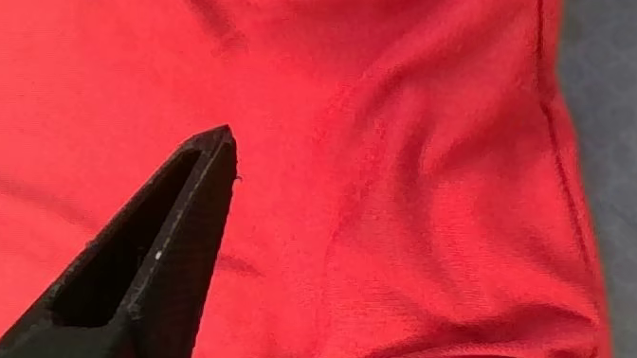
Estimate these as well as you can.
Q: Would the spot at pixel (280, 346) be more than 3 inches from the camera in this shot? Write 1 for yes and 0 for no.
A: 1
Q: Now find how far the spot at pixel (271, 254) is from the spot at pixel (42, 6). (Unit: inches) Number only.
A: 3.5
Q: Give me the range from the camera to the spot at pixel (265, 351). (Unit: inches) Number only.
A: 6.8
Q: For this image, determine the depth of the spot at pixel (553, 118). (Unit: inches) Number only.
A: 5.0
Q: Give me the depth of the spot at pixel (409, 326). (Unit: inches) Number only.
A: 5.5
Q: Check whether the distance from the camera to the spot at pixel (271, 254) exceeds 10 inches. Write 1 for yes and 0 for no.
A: 0
